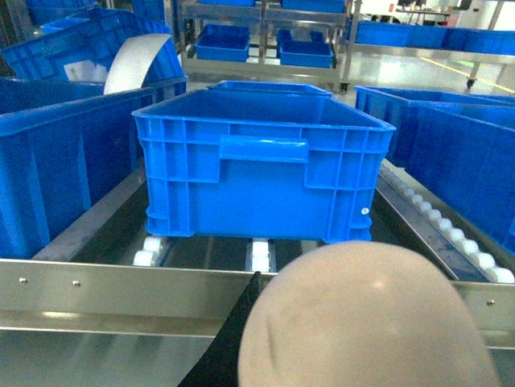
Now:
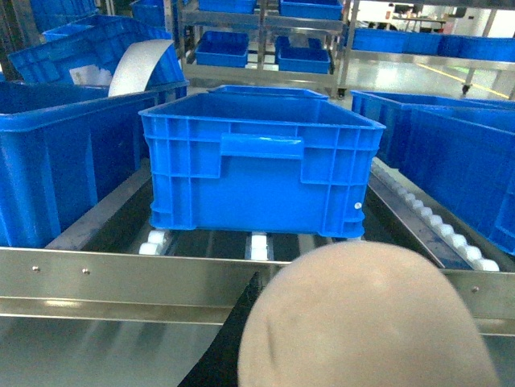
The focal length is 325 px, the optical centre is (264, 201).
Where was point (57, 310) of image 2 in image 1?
[47, 322]
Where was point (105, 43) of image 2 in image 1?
[101, 37]
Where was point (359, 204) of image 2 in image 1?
[366, 209]
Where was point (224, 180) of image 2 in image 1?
[224, 184]
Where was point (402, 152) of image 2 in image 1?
[409, 151]
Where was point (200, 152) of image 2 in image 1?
[198, 155]
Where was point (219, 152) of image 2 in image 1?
[218, 155]
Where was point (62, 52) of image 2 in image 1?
[56, 47]
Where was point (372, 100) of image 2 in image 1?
[378, 96]
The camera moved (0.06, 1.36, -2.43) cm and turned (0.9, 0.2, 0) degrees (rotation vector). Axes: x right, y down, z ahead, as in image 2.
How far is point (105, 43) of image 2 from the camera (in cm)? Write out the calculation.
In image 1: (101, 37)
Lens distortion: small
Corrected for the turn = (101, 37) rotated by (-0.9, -0.2, 0) degrees = (101, 43)
Parallax in x = 101 - 105 = -4 px, too small to triangulate
Depth by eye ≈ 76.5 cm
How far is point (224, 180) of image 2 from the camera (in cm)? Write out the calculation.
In image 1: (224, 184)
Lens distortion: small
Corrected for the turn = (224, 184) rotated by (-0.9, -0.2, 0) degrees = (223, 189)
Parallax in y = 189 - 180 = 9 px, too small to triangulate
Depth by eye ≈ 43.1 cm
